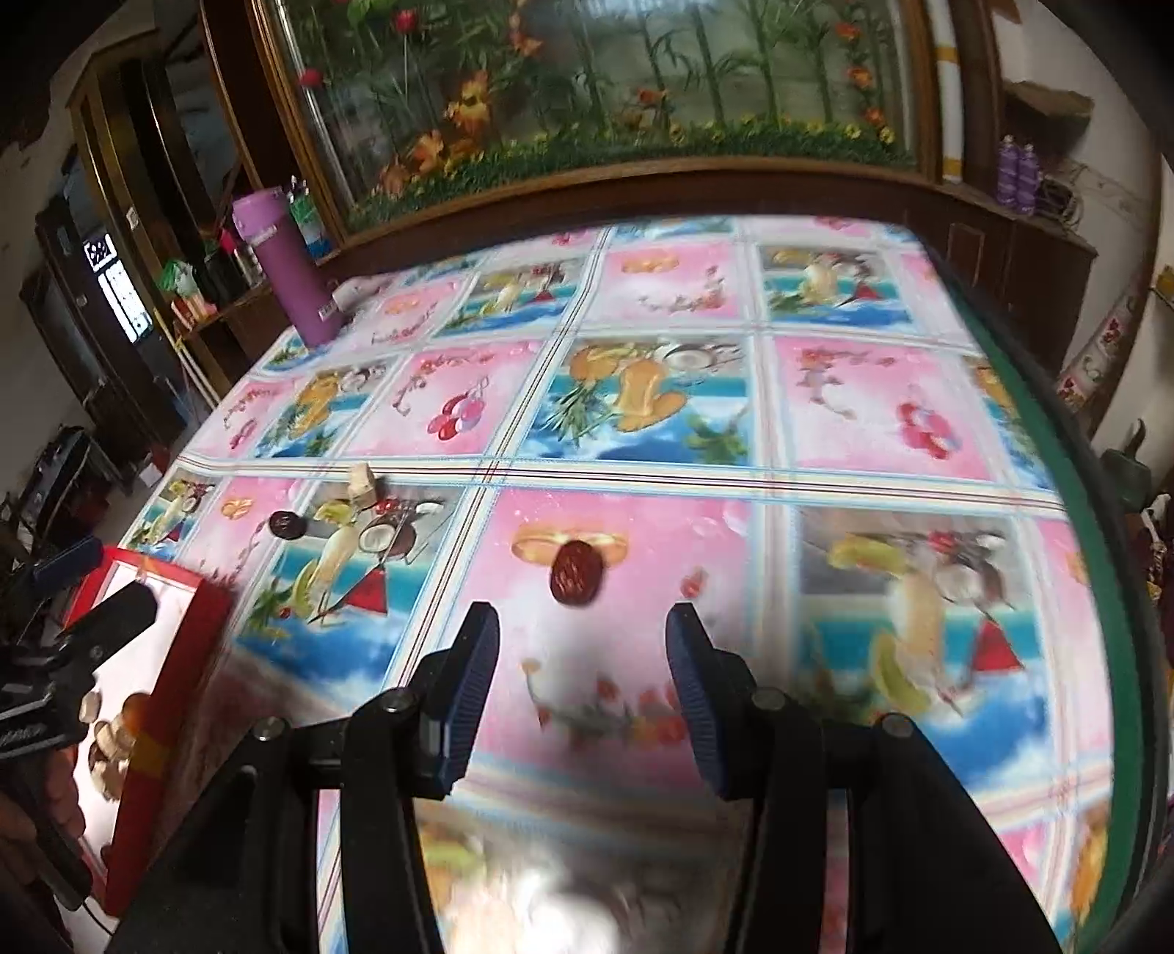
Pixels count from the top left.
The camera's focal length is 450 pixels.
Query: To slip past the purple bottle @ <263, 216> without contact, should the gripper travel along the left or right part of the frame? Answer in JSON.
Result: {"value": "right"}
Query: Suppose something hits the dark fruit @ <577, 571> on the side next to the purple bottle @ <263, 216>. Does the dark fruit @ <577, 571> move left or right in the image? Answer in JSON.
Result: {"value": "right"}
